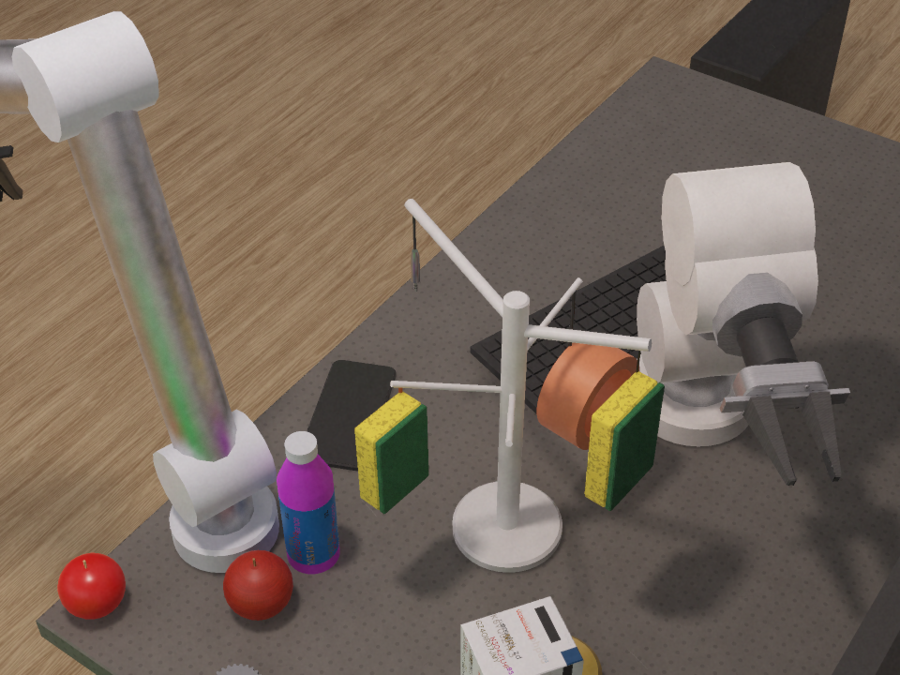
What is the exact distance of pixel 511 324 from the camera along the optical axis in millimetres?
1196

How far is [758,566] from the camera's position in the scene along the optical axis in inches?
54.16

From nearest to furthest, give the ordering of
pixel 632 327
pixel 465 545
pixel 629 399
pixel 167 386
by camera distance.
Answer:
pixel 629 399, pixel 167 386, pixel 465 545, pixel 632 327

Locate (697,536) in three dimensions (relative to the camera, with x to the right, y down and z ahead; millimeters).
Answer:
(253, 204, 1403)

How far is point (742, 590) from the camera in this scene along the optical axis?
1355mm

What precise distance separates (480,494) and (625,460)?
273mm

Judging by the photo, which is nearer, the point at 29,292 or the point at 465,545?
the point at 465,545

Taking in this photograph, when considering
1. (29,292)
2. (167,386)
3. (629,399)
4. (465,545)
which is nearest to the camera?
(629,399)

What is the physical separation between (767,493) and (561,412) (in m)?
0.280

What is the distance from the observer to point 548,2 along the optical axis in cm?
348.1

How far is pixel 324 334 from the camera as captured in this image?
8.522 feet

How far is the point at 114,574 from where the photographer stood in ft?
4.307

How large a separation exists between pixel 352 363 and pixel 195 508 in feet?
1.110

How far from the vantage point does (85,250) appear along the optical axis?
2.777 meters

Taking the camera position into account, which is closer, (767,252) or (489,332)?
(767,252)

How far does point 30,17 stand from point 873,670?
312.3 cm

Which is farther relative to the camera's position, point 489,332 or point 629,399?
point 489,332

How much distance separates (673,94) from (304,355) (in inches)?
35.83

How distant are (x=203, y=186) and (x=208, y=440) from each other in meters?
1.723

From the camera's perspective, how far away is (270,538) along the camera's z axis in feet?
4.526

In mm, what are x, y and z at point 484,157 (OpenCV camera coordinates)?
(75, -396, 3004)

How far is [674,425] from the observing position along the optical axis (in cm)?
147.3

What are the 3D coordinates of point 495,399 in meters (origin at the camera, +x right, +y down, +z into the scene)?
(0.051, 0.070, 1.544)
